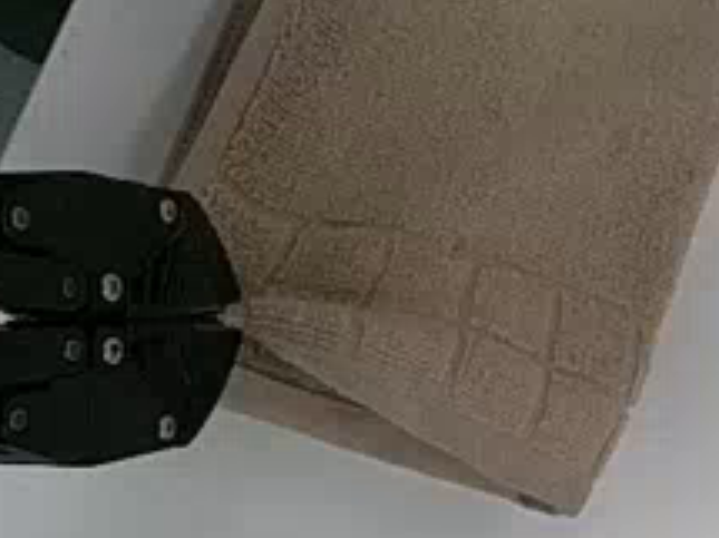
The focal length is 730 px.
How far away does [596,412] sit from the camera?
0.763ft

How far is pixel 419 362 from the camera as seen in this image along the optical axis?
220 millimetres

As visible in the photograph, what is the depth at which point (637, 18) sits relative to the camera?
24.5 cm

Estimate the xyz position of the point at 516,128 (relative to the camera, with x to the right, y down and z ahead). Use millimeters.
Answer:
(53, -47, 239)

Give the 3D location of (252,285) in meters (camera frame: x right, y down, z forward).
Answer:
(-0.030, 0.005, 0.221)

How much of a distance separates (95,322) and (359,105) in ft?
0.367

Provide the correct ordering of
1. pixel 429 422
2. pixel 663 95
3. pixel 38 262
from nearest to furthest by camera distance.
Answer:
pixel 38 262, pixel 429 422, pixel 663 95

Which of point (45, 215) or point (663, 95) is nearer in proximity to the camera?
point (45, 215)

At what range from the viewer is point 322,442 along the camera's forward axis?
9.22 inches

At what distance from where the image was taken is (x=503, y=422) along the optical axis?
8.84 inches

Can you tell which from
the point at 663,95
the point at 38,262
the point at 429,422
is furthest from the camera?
the point at 663,95

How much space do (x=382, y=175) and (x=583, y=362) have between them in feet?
0.295

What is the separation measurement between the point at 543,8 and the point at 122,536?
8.37 inches

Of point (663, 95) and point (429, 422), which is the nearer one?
point (429, 422)

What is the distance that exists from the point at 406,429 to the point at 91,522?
9.6 centimetres

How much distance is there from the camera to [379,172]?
23.3 cm

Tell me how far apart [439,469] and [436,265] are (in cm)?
6.6

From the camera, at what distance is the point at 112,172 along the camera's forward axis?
22.4cm

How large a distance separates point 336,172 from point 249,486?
10.1 centimetres

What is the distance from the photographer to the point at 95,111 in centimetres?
22.5

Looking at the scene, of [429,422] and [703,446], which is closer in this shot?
[429,422]

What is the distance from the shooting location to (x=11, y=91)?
1.032 metres

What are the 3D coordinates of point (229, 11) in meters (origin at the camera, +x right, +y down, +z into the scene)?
(-0.037, -0.076, 0.229)
